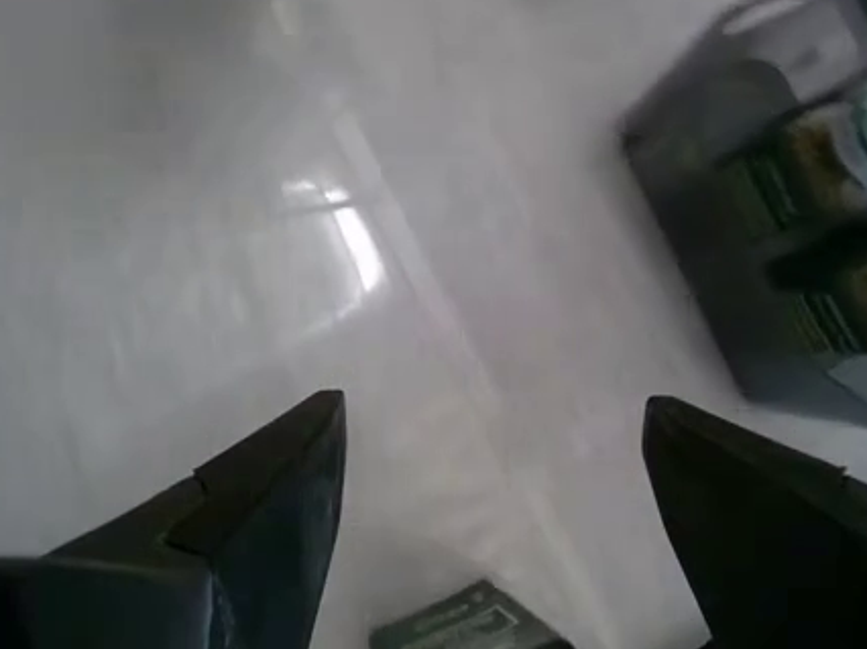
What's the left/right, up/down, in/out move that gets the jaws onto the small green-labelled container at (861, 151)?
Answer: 0.149 m to the right; 0.025 m up; 0.155 m forward
